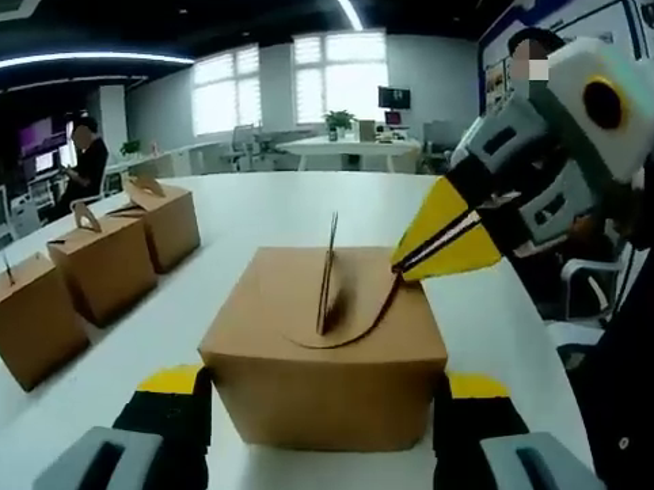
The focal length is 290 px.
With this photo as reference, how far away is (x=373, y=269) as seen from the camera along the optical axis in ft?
0.484

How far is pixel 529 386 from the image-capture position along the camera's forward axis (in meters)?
0.150

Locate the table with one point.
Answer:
(64, 417)

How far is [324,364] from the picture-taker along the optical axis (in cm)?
9.5

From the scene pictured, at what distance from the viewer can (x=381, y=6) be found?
9.938 feet

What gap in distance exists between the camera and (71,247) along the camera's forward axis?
0.193 metres

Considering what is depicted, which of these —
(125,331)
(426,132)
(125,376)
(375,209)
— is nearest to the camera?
(125,376)

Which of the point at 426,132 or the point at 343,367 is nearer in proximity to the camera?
the point at 343,367

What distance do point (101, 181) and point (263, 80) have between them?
3726 mm

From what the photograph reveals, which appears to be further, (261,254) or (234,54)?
(234,54)

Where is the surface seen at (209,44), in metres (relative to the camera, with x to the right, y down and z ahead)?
(-2.100, -3.667, 3.947)

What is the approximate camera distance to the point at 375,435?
0.117 metres

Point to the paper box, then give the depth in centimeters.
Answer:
(324, 348), 9.9 centimeters

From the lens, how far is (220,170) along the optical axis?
469.9 cm

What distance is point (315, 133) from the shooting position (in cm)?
462.9

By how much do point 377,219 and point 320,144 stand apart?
1889 millimetres

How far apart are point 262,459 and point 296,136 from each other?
4.988 meters

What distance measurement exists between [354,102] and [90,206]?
447.1cm

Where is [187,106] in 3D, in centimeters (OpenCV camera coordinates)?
(-277.6, -279.4, 478.8)
